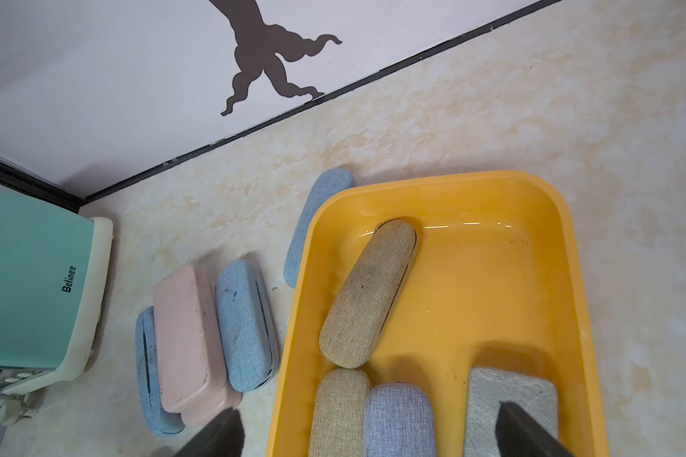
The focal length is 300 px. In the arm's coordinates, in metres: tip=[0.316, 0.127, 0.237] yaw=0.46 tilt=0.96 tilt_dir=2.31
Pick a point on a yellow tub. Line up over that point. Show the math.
Yellow tub: at (483, 298)
Going straight down, the gripper lands at: (458, 415)
Error right in the picture ≈ 0.038 m
Error up in the picture ≈ 0.104 m
Picture right, in the arm's axes = (cos(yaw), sin(yaw)) = (cos(0.46), sin(0.46)) = (0.896, 0.444)
Picture up, in the arm's axes = (-sin(yaw), cos(yaw)) = (-0.444, 0.896)
Move = error right * picture right + error up * picture up = 0.038 * (0.896, 0.444) + 0.104 * (-0.444, 0.896) = (-0.012, 0.110) m
New position = tip + move = (0.316, 0.127) + (-0.012, 0.110) = (0.304, 0.237) m
Distance to move = sqrt((-0.012)^2 + 0.110^2) = 0.111 m
Lined up to begin with (within 0.02 m)? 0.111 >= 0.02, so no
